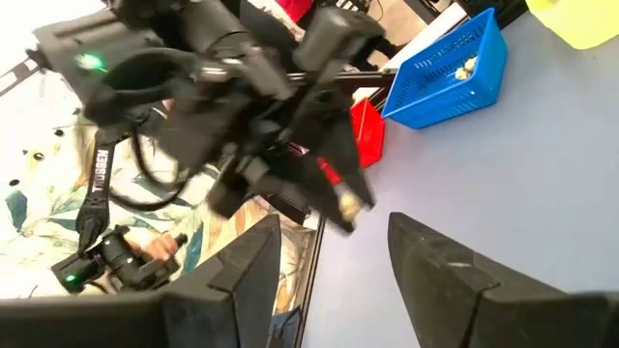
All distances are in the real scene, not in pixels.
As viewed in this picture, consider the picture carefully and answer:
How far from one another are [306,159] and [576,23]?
27.1cm

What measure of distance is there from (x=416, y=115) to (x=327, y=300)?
0.925ft

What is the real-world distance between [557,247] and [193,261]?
188.0 cm

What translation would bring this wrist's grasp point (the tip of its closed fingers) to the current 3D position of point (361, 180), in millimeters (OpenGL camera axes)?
(24, 12, -98)

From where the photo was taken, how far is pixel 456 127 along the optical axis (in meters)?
0.40

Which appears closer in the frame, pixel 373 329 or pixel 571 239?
pixel 571 239

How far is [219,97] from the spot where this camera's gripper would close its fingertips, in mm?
105

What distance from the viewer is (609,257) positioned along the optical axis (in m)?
0.20

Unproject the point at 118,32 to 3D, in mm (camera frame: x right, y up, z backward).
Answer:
(-124, 90, -202)

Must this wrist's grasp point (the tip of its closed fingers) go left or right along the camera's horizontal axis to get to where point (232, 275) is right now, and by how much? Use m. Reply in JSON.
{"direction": "left", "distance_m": 0.026}

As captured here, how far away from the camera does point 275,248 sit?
81 mm

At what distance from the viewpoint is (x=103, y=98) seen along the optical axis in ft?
0.59

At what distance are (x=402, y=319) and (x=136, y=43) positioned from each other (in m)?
0.33

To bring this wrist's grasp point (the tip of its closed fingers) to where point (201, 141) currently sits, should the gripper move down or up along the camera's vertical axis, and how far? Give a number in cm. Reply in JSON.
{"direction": "up", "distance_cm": 3.5}

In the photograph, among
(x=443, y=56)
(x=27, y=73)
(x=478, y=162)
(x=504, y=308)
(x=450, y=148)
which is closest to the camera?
(x=504, y=308)

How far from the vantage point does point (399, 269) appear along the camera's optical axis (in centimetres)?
9.6

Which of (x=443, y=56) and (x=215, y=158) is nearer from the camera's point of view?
(x=215, y=158)

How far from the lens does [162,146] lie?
0.605ft

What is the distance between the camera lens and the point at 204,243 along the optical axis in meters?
1.88

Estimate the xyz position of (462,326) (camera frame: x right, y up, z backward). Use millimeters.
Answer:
(32, -32, -64)

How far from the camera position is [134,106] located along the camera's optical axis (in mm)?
183

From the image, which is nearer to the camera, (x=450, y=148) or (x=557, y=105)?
(x=557, y=105)

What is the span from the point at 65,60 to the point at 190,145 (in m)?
0.09

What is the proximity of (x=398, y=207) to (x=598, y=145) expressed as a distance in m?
0.21

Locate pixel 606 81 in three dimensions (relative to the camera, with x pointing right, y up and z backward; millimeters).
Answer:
(254, 75, -264)

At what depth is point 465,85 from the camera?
1.144 ft

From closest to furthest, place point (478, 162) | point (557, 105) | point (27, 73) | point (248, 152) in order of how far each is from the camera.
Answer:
point (248, 152), point (557, 105), point (478, 162), point (27, 73)
